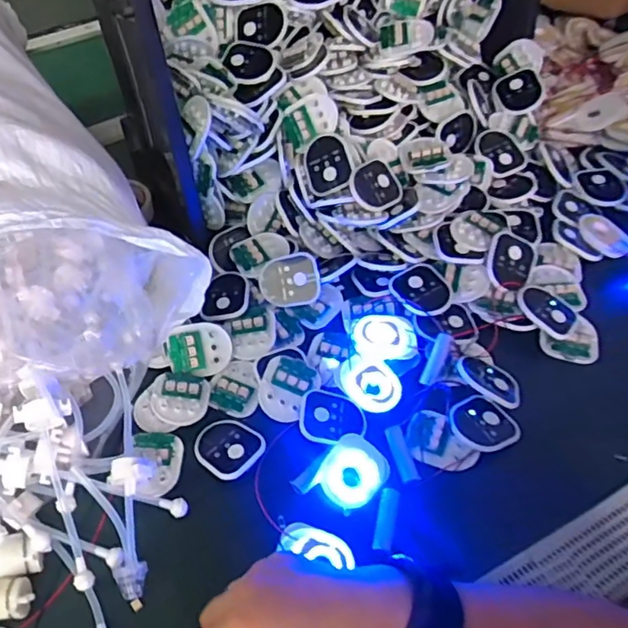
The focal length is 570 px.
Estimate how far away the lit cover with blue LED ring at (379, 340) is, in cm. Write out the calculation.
Edge pixels: (351, 337), (417, 337)
Real size ≈ 6.1 cm
Size in pixels = 417 - 351 = 66 px
Depth = focal length * real size / size in pixels = 570 * 6.1 / 66 = 52.7 cm
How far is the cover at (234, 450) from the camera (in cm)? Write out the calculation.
Edge pixels: (247, 425), (208, 471)
Real size ≈ 5.0 cm
Size in pixels = sqrt((247 - 208)^2 + (471 - 425)^2) = 60 px
Depth = focal length * real size / size in pixels = 570 * 5.0 / 60 = 47.5 cm
